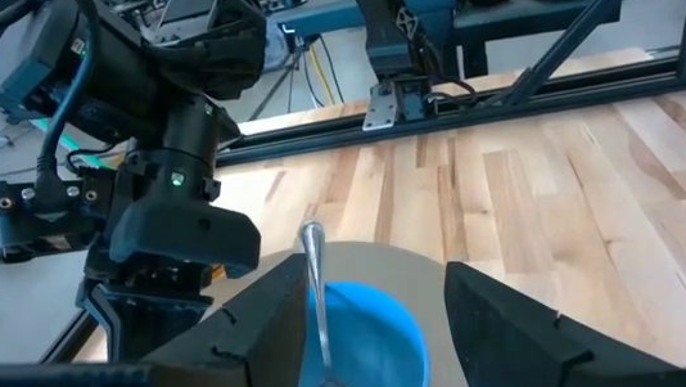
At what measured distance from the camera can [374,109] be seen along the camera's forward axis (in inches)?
25.89

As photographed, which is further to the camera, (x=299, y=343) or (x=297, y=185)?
(x=297, y=185)

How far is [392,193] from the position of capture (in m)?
0.53

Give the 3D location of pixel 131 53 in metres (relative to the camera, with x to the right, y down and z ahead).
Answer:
(-0.118, -0.078, 0.232)

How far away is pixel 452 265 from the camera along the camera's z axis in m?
0.10

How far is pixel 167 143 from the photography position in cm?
24.8

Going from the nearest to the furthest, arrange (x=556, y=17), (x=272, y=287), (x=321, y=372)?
(x=272, y=287)
(x=321, y=372)
(x=556, y=17)

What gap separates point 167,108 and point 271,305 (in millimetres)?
213

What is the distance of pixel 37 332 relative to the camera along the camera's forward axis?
1.85 m

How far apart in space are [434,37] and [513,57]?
6.56 inches

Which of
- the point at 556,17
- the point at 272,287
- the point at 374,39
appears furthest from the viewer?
the point at 556,17

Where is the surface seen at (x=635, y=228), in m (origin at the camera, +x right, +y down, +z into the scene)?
(0.268, 0.032, 0.379)

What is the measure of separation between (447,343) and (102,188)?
273 mm

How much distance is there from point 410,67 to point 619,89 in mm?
278

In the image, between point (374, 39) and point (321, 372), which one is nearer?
point (321, 372)

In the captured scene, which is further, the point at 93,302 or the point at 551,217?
the point at 551,217

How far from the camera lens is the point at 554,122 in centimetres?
55.9

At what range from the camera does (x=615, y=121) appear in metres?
0.52

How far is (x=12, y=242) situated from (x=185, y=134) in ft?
0.34

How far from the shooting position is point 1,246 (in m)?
0.20

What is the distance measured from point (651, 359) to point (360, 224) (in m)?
0.43

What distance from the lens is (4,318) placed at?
199.5 cm

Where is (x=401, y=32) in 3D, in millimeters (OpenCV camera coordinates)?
(76, -207, 543)
